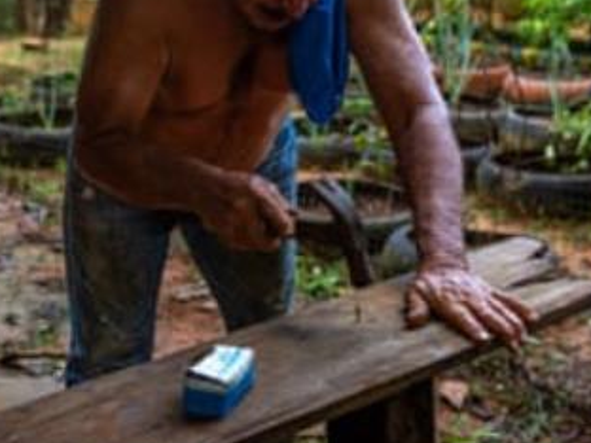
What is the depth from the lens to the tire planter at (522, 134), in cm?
578.5
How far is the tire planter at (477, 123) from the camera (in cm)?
627.7
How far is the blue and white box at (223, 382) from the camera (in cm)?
149.7
